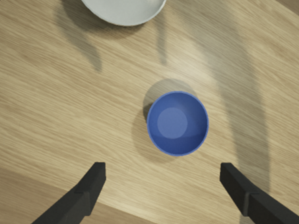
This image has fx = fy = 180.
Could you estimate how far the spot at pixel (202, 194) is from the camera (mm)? 354 mm
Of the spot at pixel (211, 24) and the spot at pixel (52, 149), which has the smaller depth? The spot at pixel (52, 149)
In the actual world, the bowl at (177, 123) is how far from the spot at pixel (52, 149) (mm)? 224 mm
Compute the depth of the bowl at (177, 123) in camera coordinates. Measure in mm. 348 mm
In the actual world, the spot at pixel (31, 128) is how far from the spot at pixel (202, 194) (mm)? 331 mm
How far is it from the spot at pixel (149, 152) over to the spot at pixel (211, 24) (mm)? 291 mm
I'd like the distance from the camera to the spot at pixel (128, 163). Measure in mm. 330 mm
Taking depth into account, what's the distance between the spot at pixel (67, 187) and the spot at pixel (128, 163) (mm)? 109 mm
